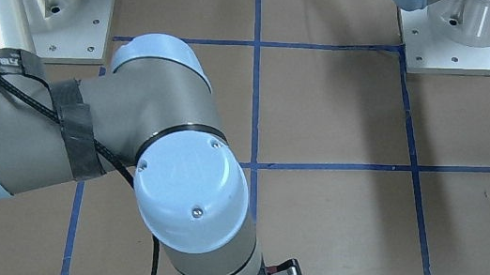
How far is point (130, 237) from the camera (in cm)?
90.3
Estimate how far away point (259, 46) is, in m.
1.090
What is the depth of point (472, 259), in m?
0.910
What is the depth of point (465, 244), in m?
0.923
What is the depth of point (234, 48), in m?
1.087
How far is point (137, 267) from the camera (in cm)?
87.8
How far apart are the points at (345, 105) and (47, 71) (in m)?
0.478
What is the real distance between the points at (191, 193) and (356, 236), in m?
0.503
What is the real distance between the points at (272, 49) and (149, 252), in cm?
41.3
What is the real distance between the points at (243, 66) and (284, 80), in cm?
7.2
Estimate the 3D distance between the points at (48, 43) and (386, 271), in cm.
65.2
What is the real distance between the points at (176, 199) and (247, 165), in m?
0.536
